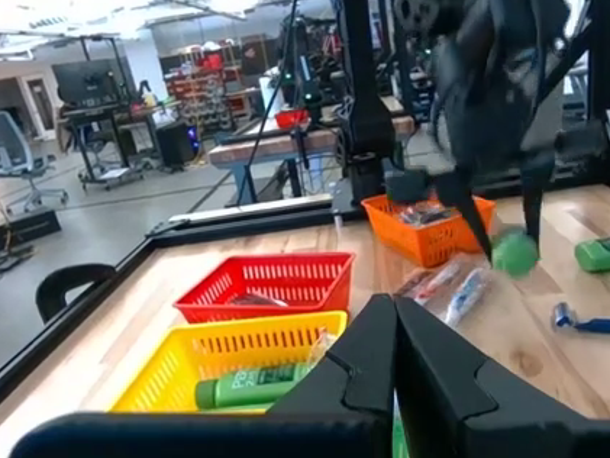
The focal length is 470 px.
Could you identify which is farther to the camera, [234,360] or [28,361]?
[28,361]

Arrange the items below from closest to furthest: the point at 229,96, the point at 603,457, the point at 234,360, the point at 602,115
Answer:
the point at 603,457 < the point at 234,360 < the point at 602,115 < the point at 229,96

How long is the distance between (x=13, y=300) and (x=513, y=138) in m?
3.486

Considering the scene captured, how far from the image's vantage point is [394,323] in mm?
86

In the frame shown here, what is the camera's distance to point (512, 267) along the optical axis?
0.388 meters

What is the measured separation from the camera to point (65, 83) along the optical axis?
4.394 meters

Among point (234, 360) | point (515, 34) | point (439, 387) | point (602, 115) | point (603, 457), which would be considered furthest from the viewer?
point (602, 115)

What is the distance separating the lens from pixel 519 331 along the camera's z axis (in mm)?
406

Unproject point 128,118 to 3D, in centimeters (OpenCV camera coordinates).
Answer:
(-164.4, -103.6, 460.5)

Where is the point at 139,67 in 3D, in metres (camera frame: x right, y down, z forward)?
(-1.491, -1.469, 4.474)

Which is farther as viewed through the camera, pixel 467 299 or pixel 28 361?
pixel 28 361

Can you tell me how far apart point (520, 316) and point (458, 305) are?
60mm

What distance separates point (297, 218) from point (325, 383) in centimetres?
74.7

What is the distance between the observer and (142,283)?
0.711m

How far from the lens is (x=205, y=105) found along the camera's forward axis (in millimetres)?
4530

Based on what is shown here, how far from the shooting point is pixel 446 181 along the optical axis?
402mm

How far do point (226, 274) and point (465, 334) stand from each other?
0.276 metres

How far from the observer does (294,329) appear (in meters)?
0.397

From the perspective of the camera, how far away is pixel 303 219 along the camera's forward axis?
810 mm

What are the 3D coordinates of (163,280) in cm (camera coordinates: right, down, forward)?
(-20.6, 7.6, 70.8)

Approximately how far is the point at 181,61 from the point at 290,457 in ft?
15.739

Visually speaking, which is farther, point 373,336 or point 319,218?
point 319,218

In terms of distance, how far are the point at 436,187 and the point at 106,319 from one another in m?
0.449
